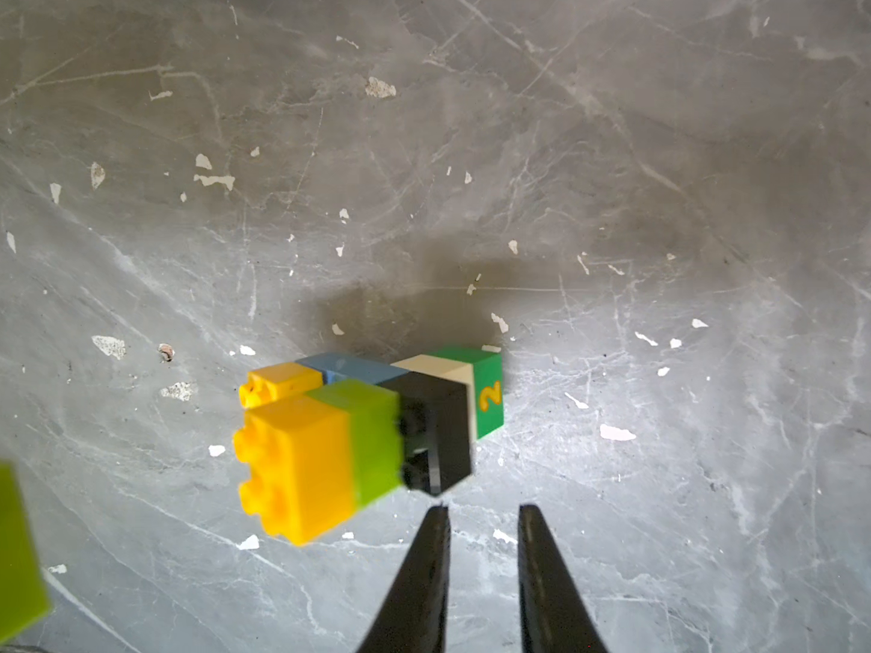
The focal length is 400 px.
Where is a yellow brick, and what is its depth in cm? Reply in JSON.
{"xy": [291, 441], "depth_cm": 11.2}
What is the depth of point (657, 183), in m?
0.18
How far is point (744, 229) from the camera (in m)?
0.18
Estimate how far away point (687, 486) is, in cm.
19.5
